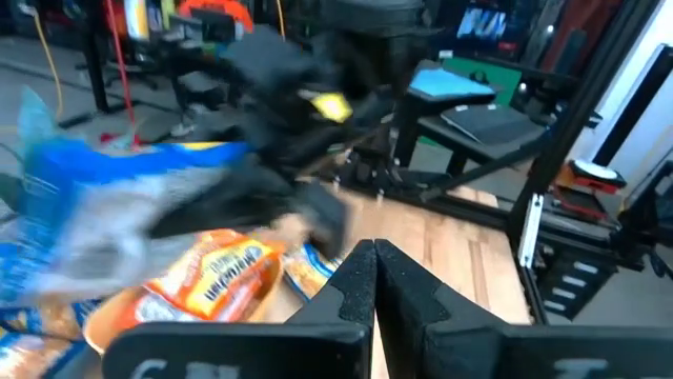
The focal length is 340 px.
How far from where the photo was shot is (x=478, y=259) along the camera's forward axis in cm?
68.3

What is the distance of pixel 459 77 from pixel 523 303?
1119 millimetres

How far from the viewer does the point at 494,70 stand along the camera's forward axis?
3071 mm

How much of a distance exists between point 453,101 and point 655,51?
213.5cm

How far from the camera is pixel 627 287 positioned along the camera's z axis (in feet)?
6.75

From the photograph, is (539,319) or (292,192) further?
(539,319)

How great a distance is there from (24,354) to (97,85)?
117.72 inches

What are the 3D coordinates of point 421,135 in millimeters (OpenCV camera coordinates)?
(284, -202, 1187)

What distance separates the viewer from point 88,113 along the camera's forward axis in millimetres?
2674

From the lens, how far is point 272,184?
0.22 meters

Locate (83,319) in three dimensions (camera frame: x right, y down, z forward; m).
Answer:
(-0.277, 0.137, 0.365)

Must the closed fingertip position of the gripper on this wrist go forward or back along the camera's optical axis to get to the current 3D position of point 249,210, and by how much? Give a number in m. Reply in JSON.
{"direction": "forward", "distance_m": 0.111}

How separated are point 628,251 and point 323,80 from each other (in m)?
0.84

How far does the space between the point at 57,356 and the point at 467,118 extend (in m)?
1.16

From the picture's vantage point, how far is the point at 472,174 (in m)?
0.74

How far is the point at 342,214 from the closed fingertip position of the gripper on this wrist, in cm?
10.5

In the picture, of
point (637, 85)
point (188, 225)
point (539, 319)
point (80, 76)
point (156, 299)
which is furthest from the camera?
point (80, 76)

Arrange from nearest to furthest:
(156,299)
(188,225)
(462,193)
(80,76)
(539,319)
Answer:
1. (188,225)
2. (156,299)
3. (539,319)
4. (462,193)
5. (80,76)

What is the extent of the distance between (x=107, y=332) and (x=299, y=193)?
305mm

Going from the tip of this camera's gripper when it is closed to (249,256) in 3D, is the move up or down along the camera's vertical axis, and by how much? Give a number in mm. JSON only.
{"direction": "down", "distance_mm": 60}

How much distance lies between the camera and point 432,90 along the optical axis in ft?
3.94

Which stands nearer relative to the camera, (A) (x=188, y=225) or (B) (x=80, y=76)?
(A) (x=188, y=225)

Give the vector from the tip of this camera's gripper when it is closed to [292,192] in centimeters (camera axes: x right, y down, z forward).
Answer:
(-4.1, -2.0, 11.5)

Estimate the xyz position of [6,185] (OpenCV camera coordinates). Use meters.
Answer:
(-0.370, -0.008, 0.375)

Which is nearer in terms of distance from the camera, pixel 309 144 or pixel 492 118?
pixel 309 144

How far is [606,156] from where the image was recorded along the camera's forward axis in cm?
263.9

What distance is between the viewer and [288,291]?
530 millimetres
